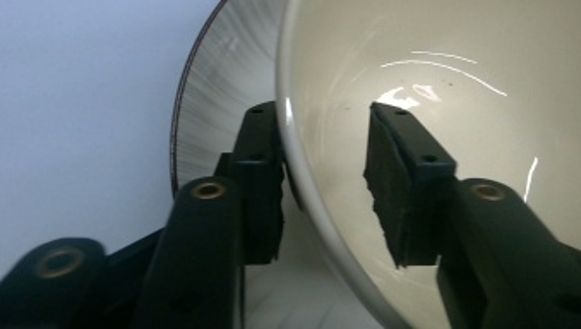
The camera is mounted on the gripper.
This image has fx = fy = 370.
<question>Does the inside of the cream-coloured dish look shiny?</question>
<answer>Yes, it looks glossy.</answer>
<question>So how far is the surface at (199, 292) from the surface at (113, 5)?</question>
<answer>135 mm</answer>
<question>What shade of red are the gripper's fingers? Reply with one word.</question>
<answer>Black</answer>
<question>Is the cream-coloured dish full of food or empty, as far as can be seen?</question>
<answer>The part of the dish in view looks empty.</answer>
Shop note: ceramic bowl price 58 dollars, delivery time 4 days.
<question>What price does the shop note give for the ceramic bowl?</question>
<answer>58 dollars</answer>
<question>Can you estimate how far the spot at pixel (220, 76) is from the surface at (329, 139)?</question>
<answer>43 mm</answer>
